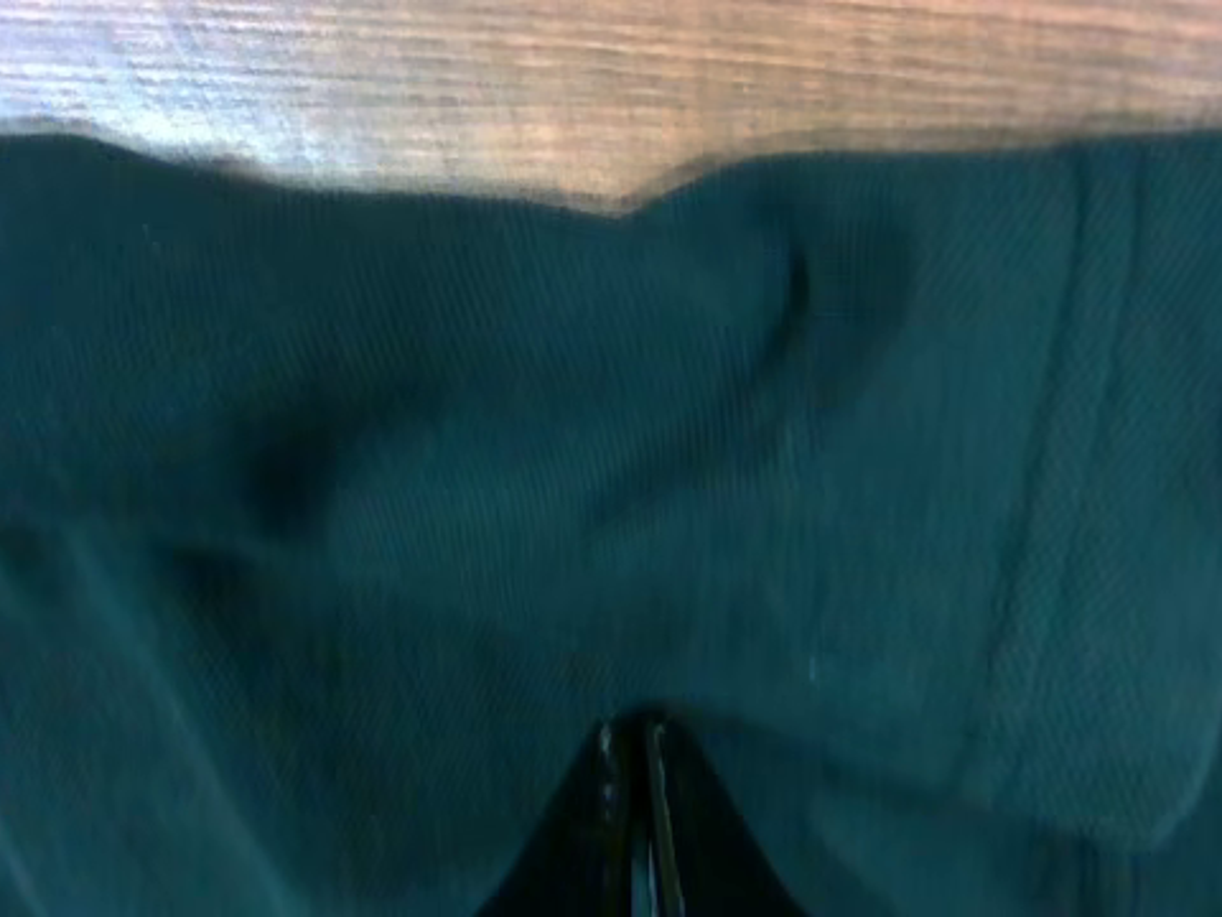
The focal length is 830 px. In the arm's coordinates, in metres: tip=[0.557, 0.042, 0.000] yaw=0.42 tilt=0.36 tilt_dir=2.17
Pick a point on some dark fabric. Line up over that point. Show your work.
Dark fabric: pixel (360, 482)
Going straight down, the gripper lands at: (656, 739)
Error right in the picture ≈ -0.035 m
Error up in the picture ≈ 0.031 m
Picture right, in the arm's axes = (cos(yaw), sin(yaw)) = (cos(0.42), sin(0.42)) = (0.913, 0.408)
Picture up, in the arm's axes = (-sin(yaw), cos(yaw)) = (-0.408, 0.913)
Move = error right × picture right + error up × picture up = -0.035 × (0.913, 0.408) + 0.031 × (-0.408, 0.913) = (-0.045, 0.014) m
Target = tip + move = (0.557, 0.042) + (-0.045, 0.014) = (0.512, 0.056) m
Length of the move = √((-0.045)² + 0.014²) = 0.047 m
Lined up to begin with (within 0.02 m)? 0.047 ≥ 0.02, so no
